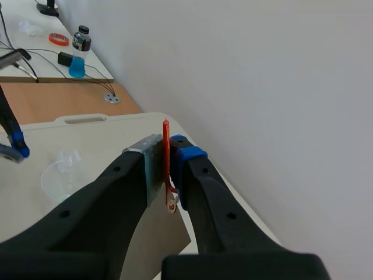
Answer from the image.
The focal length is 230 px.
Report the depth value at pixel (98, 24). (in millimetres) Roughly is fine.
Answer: 1198
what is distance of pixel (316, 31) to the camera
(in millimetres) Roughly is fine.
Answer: 539
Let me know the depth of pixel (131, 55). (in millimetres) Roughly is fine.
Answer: 1052
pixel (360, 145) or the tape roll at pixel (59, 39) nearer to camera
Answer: pixel (360, 145)
